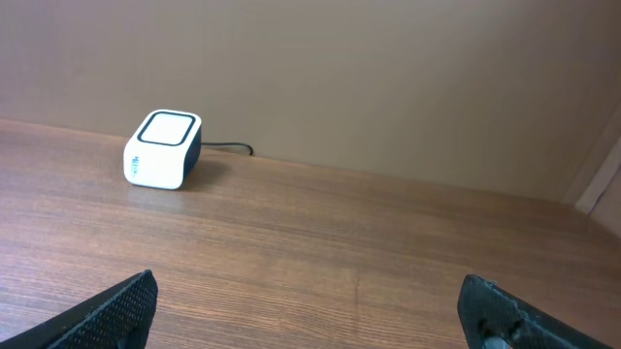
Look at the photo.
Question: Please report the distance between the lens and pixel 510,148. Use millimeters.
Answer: Estimated at 611 millimeters.

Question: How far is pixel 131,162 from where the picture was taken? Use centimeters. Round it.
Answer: It's 46 centimeters away.

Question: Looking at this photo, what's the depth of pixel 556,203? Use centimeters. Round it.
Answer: It's 65 centimeters away.

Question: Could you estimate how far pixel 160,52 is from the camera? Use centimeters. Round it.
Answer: It's about 56 centimeters away.

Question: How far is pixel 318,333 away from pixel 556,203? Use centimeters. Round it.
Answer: About 63 centimeters.

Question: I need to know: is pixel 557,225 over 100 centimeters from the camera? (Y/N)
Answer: N

